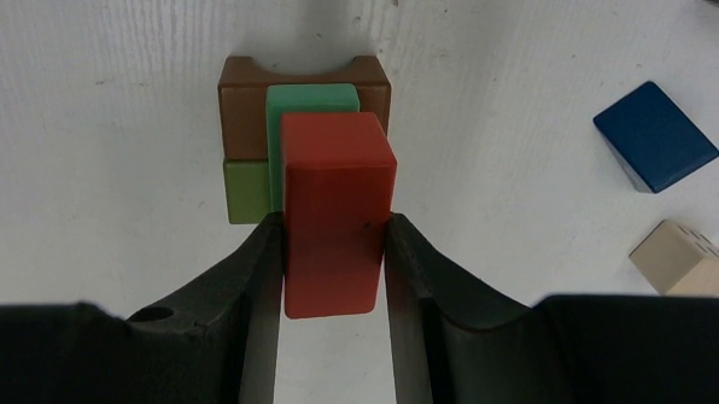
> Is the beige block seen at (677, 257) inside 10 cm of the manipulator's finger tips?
no
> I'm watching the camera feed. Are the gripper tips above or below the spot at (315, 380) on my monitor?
above
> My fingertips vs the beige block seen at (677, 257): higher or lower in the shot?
higher
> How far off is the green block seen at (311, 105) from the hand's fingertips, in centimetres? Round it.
about 3 cm
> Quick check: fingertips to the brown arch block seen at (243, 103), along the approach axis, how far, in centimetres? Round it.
about 3 cm
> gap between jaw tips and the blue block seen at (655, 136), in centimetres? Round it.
about 15 cm
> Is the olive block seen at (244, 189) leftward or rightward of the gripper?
left
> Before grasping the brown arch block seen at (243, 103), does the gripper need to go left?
yes
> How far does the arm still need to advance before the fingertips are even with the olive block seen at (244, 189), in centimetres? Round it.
about 2 cm
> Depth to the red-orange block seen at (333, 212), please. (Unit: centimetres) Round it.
about 13 cm
